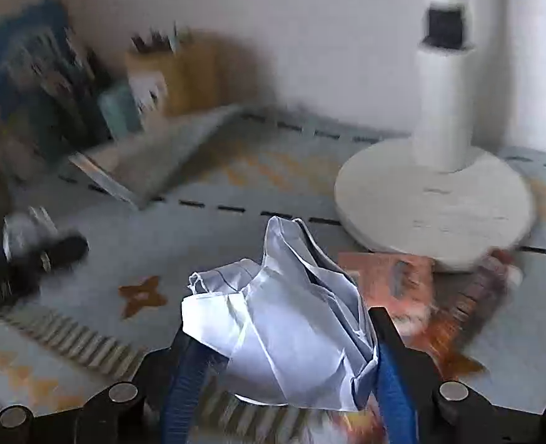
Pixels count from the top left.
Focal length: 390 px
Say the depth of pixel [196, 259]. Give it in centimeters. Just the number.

27.3

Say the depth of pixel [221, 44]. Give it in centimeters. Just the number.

37.1

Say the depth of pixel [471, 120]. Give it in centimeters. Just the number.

25.5

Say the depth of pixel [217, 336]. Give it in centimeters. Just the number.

9.7

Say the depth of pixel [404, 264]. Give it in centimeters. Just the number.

21.7

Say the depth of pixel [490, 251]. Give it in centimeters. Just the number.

21.4

